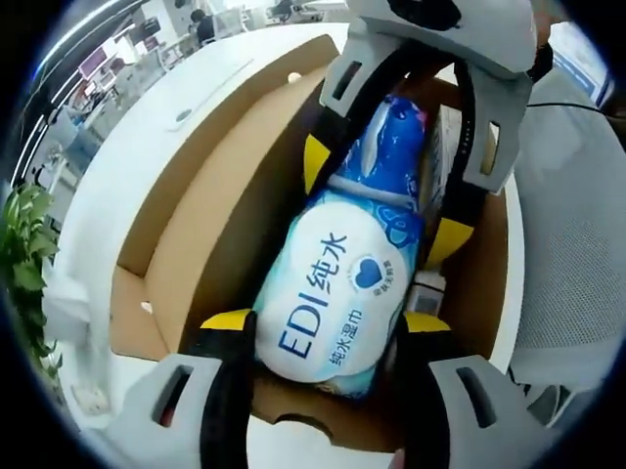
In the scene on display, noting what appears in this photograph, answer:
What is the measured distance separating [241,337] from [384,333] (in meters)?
0.075

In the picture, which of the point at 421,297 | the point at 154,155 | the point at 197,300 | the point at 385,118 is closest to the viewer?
the point at 197,300

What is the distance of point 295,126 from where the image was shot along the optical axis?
0.444 feet

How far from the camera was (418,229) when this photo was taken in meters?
0.135

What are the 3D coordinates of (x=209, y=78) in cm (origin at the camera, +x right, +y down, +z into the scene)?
(-29.0, -38.4, 37.5)

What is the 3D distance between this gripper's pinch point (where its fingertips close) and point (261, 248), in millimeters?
53

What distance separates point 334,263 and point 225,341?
0.229 feet

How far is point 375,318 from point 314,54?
26.3 centimetres

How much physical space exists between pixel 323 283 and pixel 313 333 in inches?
1.12

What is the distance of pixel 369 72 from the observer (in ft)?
0.278

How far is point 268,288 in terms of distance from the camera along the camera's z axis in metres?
0.116

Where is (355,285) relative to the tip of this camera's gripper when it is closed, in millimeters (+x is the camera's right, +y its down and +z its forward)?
(21, -19, -17)

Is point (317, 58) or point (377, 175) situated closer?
point (377, 175)

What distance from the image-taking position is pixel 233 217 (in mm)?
106

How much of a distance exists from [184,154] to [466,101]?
0.860 ft

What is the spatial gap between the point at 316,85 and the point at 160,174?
0.187m

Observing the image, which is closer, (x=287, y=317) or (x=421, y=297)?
(x=287, y=317)

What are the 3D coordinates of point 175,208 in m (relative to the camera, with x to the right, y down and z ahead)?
(-0.163, -0.020, 0.189)

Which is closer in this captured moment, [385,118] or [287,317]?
[287,317]

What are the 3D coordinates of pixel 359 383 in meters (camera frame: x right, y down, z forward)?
(0.022, 0.092, 0.094)

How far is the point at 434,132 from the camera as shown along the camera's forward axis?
6.81 inches

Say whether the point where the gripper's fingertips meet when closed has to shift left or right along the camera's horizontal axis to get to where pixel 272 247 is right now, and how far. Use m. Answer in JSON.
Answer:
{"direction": "left", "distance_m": 0.033}

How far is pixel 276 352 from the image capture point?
99 mm

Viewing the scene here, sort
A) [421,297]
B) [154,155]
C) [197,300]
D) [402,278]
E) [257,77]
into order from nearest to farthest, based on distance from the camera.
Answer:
[197,300] < [402,278] < [421,297] < [257,77] < [154,155]

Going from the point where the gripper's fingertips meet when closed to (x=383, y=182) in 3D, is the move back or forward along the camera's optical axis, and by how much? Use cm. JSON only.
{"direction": "forward", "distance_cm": 2.0}

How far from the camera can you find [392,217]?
134 millimetres

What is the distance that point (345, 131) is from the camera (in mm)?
111
